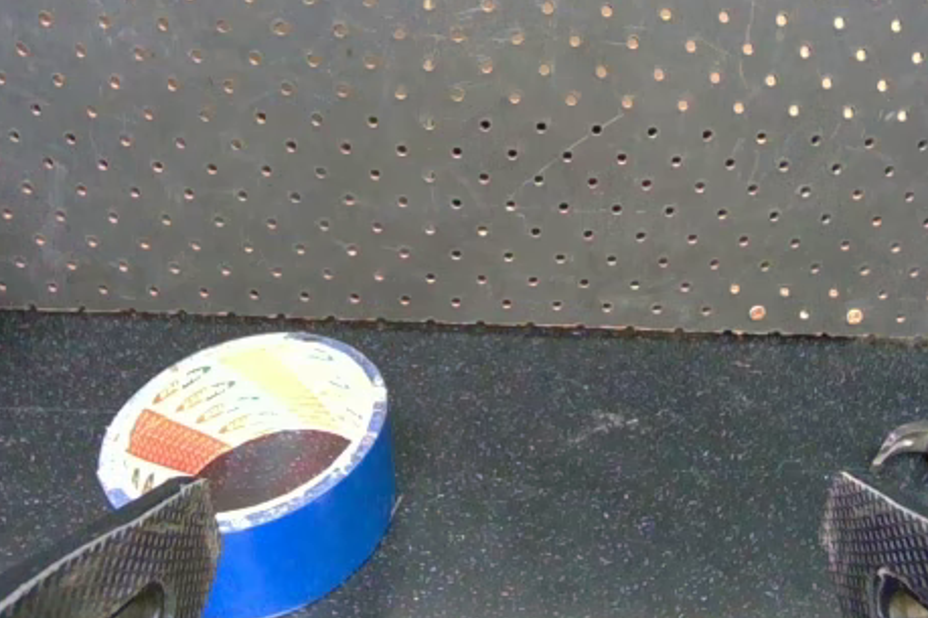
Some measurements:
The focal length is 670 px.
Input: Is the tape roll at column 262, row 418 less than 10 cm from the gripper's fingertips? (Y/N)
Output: N
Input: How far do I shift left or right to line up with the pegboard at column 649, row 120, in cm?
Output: 5.4 cm right
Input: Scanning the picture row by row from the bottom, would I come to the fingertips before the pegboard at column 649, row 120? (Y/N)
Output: Y
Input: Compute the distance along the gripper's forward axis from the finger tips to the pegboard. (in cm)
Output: 22.8 cm
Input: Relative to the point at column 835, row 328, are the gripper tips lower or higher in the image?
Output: lower
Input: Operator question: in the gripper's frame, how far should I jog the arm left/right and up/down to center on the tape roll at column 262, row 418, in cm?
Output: 10.9 cm left / 10.4 cm down
